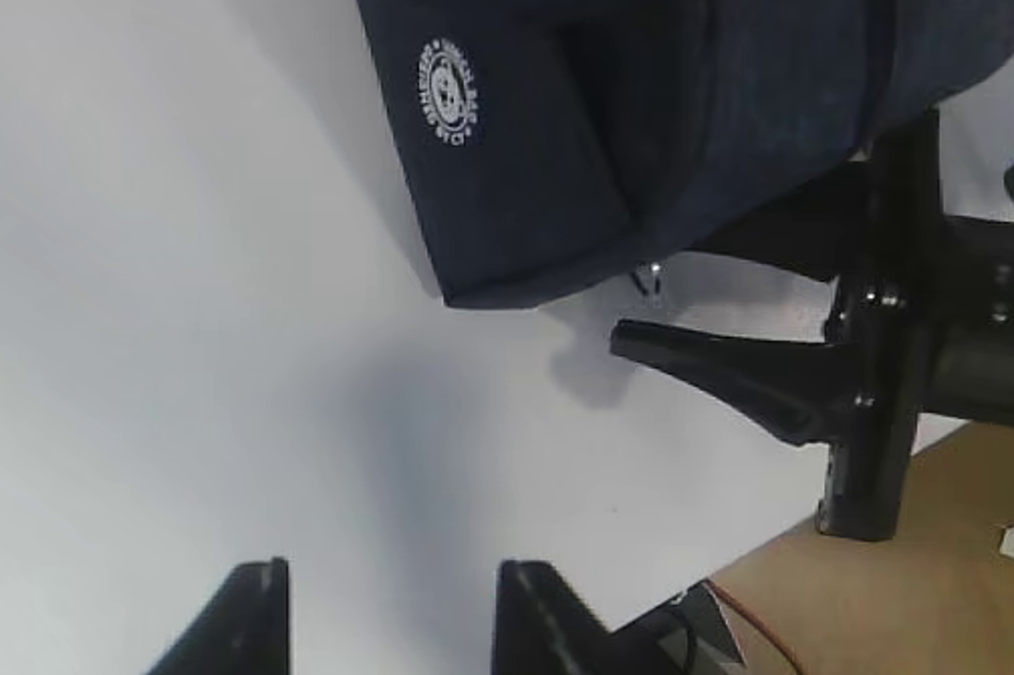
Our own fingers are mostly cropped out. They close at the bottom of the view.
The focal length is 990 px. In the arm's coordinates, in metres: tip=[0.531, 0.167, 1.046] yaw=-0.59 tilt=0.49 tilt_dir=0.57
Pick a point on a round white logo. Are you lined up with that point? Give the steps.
Round white logo: pixel (446, 81)
Spot straight below the gripper: (244, 521)
Error right in the image ≈ 0.059 m
Error up in the image ≈ 0.148 m
Image right, in the arm's axes = (cos(yaw), sin(yaw)) = (cos(-0.59), sin(-0.59)) = (0.831, -0.556)
Image up, in the arm's axes = (-sin(yaw), cos(yaw)) = (0.556, 0.831)
Move = error right × image right + error up × image up = 0.059 × (0.831, -0.556) + 0.148 × (0.556, 0.831) = (0.131, 0.090) m
New position = tip + move = (0.531, 0.167) + (0.131, 0.090) = (0.662, 0.257) m
Distance to move = √(0.131² + 0.090²) = 0.159 m
Lined up (within 0.02 m)? 0.159 ≥ 0.02, so no
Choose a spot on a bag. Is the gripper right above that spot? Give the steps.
Bag: pixel (607, 87)
Spot straight below the gripper: (244, 521)
Error right in the image ≈ 0.082 m
Error up in the image ≈ 0.121 m
Image right, in the arm's axes = (cos(yaw), sin(yaw)) = (cos(-0.59), sin(-0.59)) = (0.831, -0.556)
Image up, in the arm's axes = (-sin(yaw), cos(yaw)) = (0.556, 0.831)
Move = error right × image right + error up × image up = 0.082 × (0.831, -0.556) + 0.121 × (0.556, 0.831) = (0.135, 0.055) m
New position = tip + move = (0.531, 0.167) + (0.135, 0.055) = (0.666, 0.222) m
Distance to move = √(0.135² + 0.055²) = 0.146 m
Lined up (within 0.02 m)? 0.146 ≥ 0.02, so no
